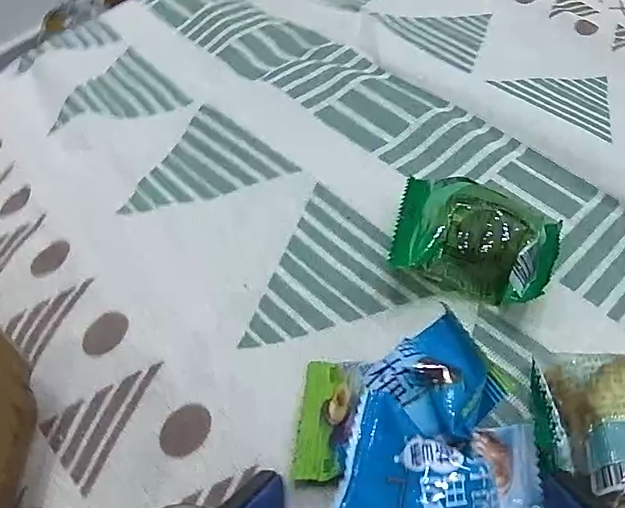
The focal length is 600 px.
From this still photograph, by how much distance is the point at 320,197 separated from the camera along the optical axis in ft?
0.79

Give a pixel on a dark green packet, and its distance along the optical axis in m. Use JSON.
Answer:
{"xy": [474, 238], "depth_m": 0.191}

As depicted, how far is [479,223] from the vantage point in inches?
7.57

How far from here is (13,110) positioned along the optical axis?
0.29m

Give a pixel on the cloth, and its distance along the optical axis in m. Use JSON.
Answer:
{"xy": [341, 142], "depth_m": 0.263}

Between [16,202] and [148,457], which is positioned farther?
[16,202]

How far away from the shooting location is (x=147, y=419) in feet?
0.58

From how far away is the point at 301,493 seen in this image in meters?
0.16

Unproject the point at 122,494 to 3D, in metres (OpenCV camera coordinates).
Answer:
(-0.059, 0.069, 0.162)

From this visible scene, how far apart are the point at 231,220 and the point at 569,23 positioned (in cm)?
25.4

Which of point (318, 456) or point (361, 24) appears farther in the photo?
point (361, 24)

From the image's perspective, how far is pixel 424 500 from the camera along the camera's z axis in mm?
133

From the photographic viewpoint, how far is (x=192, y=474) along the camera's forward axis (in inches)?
6.45

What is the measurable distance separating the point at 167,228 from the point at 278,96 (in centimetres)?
9.5

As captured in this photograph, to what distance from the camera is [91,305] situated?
205mm

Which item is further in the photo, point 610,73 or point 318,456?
point 610,73

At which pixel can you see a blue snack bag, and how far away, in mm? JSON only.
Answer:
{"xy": [435, 475], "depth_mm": 137}

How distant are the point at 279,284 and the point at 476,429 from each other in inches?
3.62

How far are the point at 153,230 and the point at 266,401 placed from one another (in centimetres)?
9.0

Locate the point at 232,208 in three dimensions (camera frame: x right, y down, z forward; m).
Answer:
(-0.032, -0.018, 0.239)
